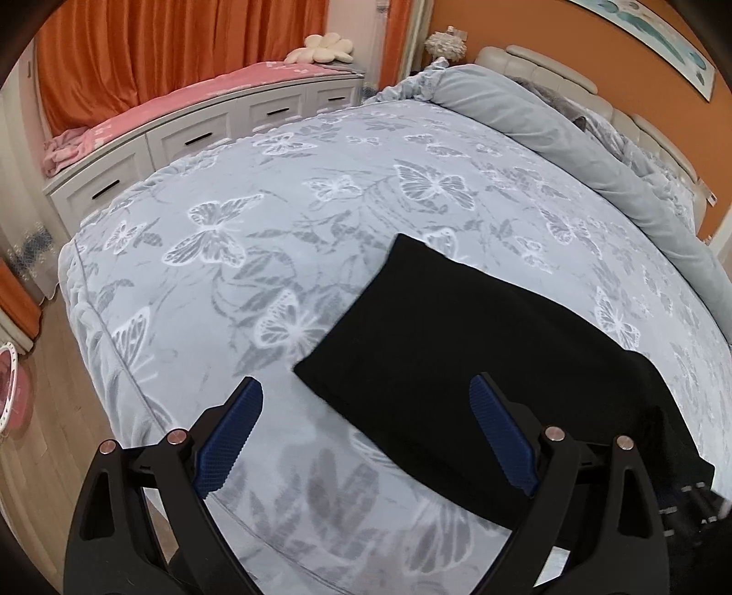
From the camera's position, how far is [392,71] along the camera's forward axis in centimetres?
141.1

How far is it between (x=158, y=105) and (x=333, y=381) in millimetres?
1575

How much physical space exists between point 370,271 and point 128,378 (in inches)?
9.50

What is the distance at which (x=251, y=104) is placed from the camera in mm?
1082

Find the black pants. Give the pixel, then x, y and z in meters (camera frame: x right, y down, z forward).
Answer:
(476, 348), at (0.092, 0.042, 0.217)

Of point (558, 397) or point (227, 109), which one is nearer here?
point (558, 397)

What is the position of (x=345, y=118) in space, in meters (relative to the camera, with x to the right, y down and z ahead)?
(-0.045, -0.422, 0.572)

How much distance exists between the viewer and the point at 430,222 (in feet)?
1.094

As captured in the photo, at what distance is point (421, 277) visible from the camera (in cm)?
25.4

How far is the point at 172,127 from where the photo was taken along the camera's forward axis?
0.825 metres

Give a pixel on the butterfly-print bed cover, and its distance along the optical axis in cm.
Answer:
(256, 256), 26.0 cm

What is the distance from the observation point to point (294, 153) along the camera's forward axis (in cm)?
41.2

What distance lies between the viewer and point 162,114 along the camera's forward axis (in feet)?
2.490

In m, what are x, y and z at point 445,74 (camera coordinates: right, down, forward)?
(0.294, -0.811, 0.759)

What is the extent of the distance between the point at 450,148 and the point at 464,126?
28.6cm

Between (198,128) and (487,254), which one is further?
(198,128)

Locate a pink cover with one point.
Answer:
(177, 95)

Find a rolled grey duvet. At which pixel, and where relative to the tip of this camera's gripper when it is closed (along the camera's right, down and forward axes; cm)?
(549, 133), offset (61.7, -58.1, 54.1)

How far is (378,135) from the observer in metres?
0.512

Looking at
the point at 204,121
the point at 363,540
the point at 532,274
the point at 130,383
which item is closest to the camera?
the point at 363,540

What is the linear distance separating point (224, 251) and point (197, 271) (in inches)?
1.38
